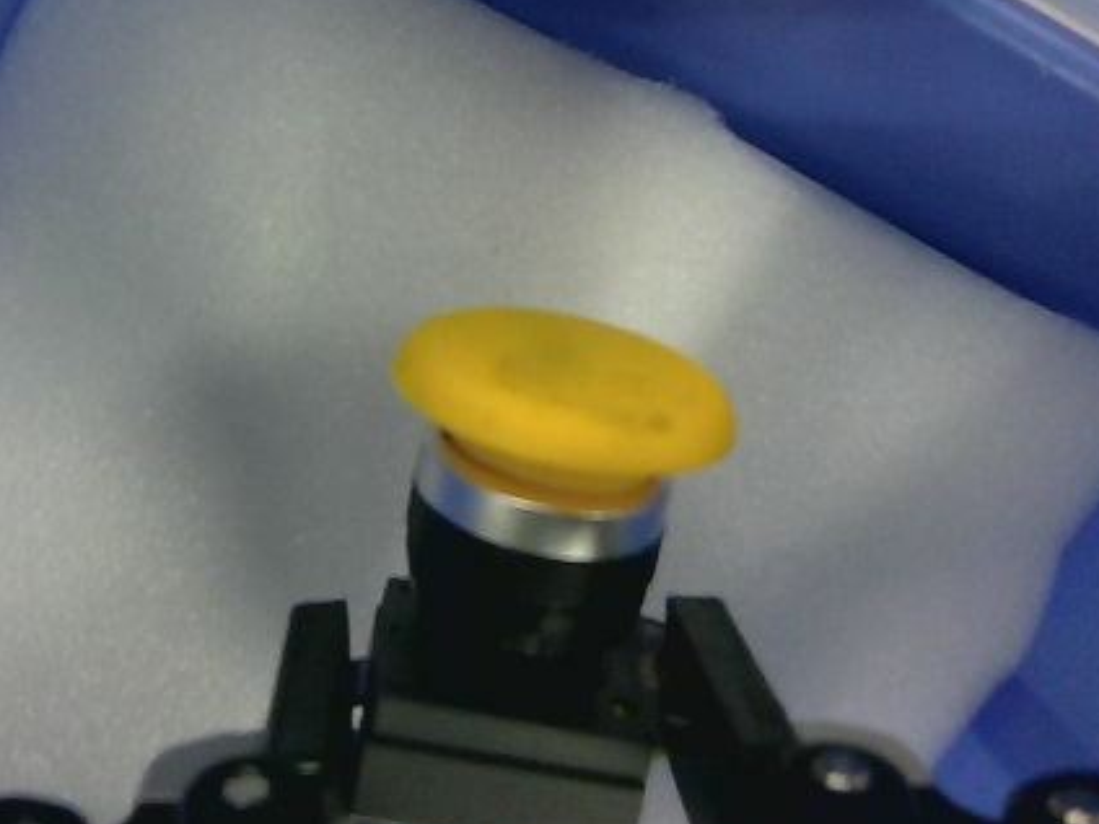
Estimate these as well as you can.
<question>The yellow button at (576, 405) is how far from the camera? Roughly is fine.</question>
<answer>~14 cm.</answer>
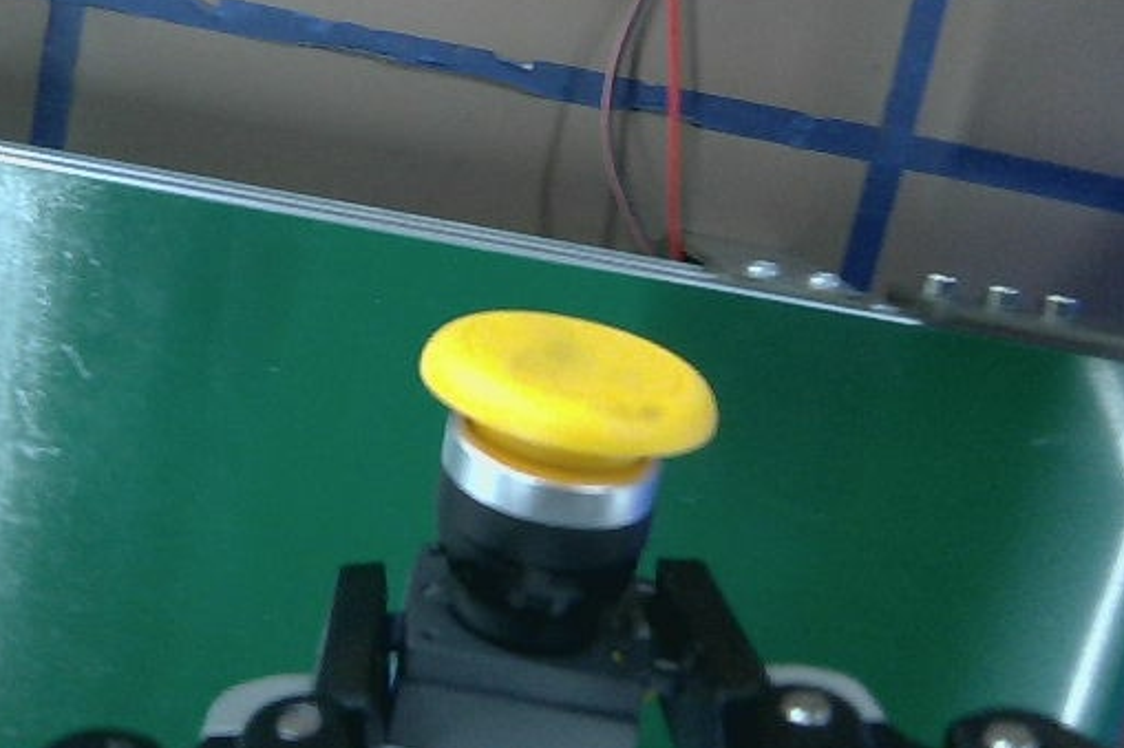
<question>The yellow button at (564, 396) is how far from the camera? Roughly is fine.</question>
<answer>~14 cm.</answer>
